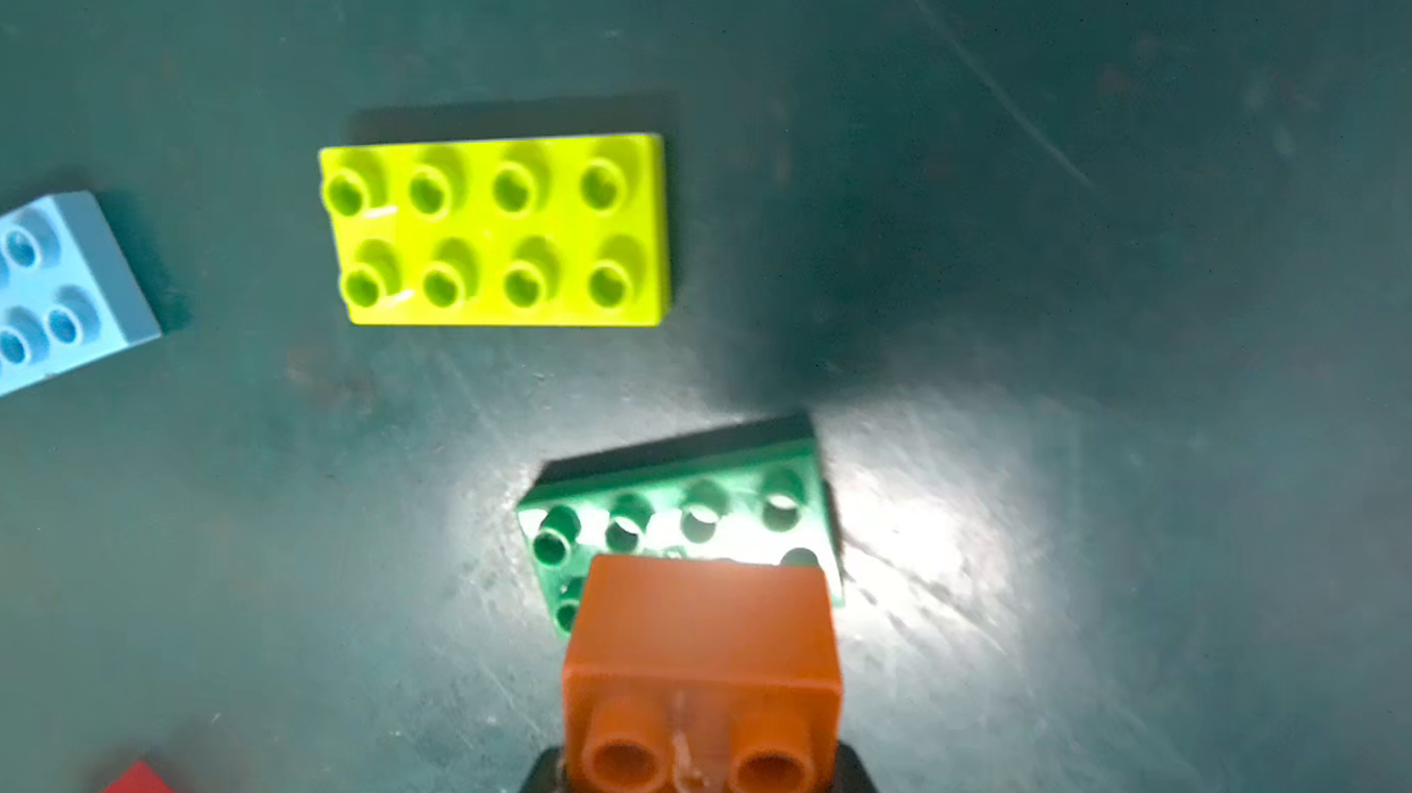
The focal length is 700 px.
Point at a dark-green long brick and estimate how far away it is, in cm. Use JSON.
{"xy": [679, 505], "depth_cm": 13.9}
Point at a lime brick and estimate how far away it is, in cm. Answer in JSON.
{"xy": [494, 229], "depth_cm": 13.0}
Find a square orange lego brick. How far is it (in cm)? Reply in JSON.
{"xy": [703, 710], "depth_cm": 7.7}
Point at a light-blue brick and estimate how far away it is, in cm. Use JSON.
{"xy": [3, 300], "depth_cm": 15.8}
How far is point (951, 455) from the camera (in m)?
0.137
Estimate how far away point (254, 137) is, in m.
0.147
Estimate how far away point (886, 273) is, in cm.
13.0
